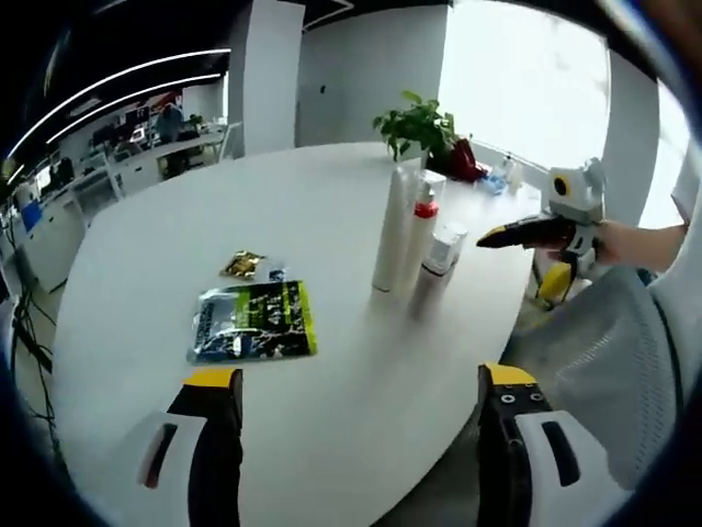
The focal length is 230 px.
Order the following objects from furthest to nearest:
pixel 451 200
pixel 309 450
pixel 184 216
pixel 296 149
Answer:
1. pixel 296 149
2. pixel 451 200
3. pixel 184 216
4. pixel 309 450

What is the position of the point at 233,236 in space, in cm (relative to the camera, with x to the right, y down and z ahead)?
(-24.1, -5.3, 41.0)

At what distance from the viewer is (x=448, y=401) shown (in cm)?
20.3

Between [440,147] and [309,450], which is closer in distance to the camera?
[309,450]

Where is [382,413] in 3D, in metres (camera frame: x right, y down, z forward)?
(0.026, 0.147, 0.194)

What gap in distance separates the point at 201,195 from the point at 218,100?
4.737 meters

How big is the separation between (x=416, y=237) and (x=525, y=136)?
2301 millimetres

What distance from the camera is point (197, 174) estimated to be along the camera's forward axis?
2.519ft

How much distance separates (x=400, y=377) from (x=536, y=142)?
2426 mm

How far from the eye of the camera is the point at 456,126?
1961 mm

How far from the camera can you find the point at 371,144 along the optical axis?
141.8 centimetres

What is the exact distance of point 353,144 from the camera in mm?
1357

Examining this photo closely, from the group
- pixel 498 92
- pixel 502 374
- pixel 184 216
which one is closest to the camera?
pixel 502 374

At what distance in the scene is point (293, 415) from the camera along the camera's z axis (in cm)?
18.4

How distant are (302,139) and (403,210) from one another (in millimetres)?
3709

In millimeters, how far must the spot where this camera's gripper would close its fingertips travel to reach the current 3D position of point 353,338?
145

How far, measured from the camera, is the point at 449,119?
0.875 metres

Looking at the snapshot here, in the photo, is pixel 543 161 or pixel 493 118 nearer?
pixel 543 161

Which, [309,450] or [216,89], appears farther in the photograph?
[216,89]

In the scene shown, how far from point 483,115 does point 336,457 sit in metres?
2.601

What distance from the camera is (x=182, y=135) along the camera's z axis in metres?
2.011

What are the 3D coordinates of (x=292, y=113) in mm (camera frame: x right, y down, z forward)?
(-827, -1953, 2500)

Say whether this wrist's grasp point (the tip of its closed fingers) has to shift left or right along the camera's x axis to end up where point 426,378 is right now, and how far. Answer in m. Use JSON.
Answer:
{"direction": "right", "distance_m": 0.080}

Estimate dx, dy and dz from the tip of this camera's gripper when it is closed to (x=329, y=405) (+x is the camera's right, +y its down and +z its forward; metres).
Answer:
(-0.023, 0.089, 0.072)

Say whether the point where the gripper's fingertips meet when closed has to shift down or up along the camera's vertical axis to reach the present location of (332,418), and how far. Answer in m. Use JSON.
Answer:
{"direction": "down", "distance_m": 0.098}

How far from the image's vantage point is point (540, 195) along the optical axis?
43.80 inches

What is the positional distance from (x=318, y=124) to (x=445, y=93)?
1893mm
